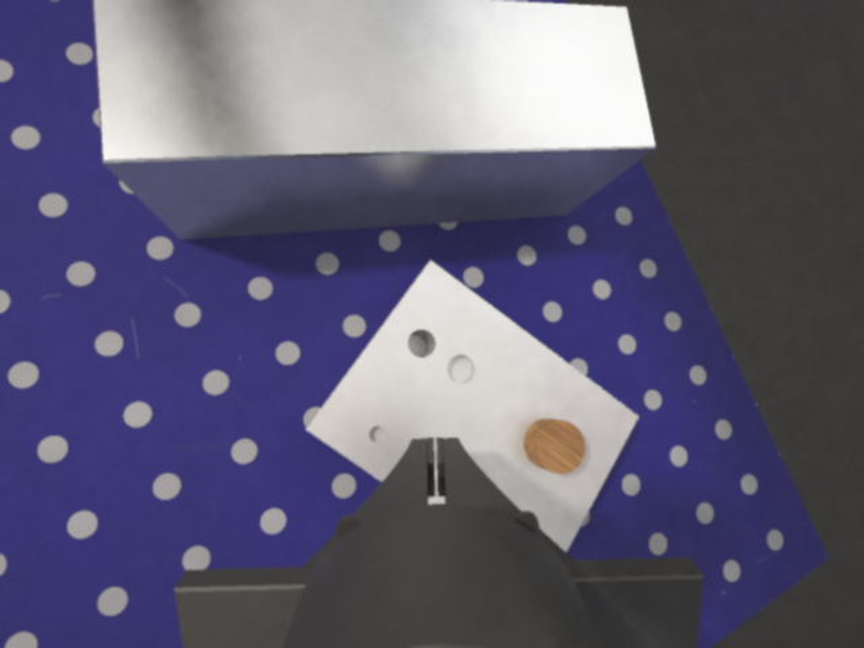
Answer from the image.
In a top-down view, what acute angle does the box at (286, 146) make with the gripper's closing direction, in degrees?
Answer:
Approx. 7 deg.
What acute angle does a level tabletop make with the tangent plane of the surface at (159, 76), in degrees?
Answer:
Approx. 0 deg.
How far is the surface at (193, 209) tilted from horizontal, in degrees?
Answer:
Approx. 90 deg.
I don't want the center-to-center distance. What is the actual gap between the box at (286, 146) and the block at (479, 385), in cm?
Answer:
Approx. 3 centimeters.
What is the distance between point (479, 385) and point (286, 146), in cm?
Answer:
Approx. 13 centimeters.
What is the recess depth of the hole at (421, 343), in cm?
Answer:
Approx. 2 centimeters.
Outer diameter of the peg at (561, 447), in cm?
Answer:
Approx. 2 centimeters.
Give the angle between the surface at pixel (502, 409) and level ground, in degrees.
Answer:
Approx. 0 deg.
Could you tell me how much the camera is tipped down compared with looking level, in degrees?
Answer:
Approx. 75 deg.
